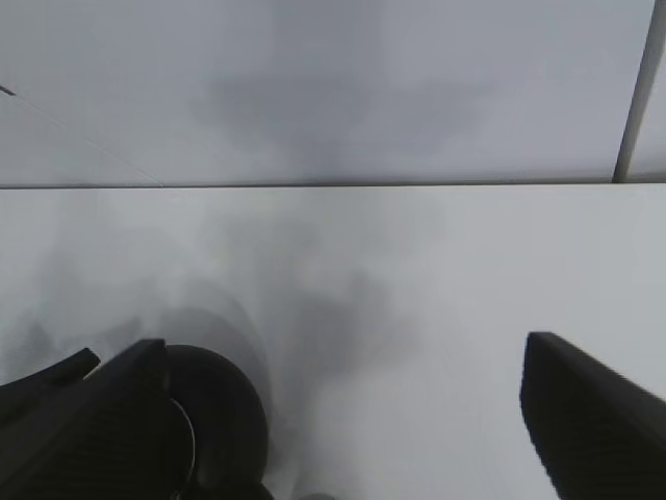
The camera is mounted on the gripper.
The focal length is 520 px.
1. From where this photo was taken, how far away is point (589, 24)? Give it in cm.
29.2 centimeters.
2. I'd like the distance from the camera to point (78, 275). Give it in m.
0.503 meters.
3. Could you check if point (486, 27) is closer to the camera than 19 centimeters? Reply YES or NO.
NO.
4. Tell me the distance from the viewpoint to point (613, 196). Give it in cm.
37.8 centimeters.
